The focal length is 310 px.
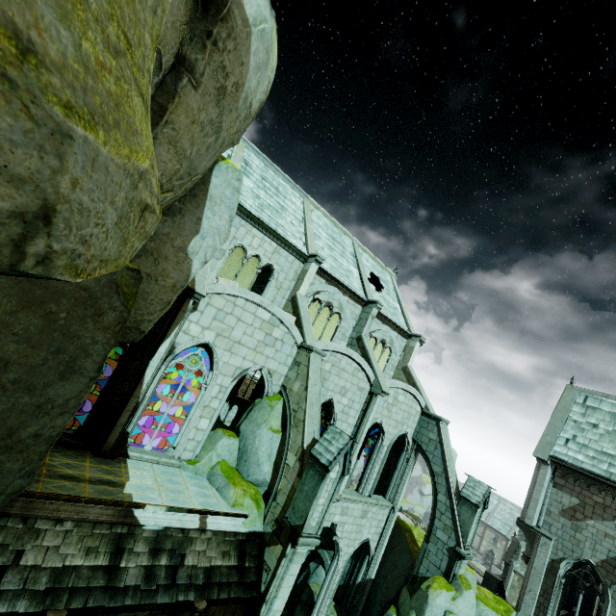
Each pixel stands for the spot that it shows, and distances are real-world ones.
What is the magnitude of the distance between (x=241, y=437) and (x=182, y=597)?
5238mm

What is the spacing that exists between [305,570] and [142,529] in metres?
18.8

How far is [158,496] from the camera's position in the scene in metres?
9.65

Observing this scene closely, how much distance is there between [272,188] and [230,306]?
35.6 ft

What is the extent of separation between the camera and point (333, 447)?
10.7 m

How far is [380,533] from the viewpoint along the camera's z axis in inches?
770

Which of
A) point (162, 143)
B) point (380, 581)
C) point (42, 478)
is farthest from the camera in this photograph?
point (380, 581)

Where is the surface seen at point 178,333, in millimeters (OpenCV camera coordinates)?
(-4771, 940, 11352)

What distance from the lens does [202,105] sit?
5.84 metres

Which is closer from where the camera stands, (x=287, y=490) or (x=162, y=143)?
(x=162, y=143)

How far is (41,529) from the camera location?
7.41m

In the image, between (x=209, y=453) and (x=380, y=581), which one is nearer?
(x=209, y=453)

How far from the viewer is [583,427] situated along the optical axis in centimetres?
1961

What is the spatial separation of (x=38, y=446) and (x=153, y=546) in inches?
243

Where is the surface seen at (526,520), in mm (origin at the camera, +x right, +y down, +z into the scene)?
(13275, 12866, 18672)

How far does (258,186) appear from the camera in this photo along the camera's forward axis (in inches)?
741

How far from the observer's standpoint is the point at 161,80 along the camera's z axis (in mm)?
5016

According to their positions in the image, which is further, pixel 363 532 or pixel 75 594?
pixel 363 532

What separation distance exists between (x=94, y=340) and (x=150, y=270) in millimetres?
2540

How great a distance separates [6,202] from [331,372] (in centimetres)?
1609

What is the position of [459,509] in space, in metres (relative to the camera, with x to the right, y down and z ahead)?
(8.51, 11.31, 17.28)

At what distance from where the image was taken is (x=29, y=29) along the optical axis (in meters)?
0.65

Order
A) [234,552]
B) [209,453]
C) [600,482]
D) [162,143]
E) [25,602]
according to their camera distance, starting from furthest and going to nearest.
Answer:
1. [600,482]
2. [209,453]
3. [234,552]
4. [25,602]
5. [162,143]
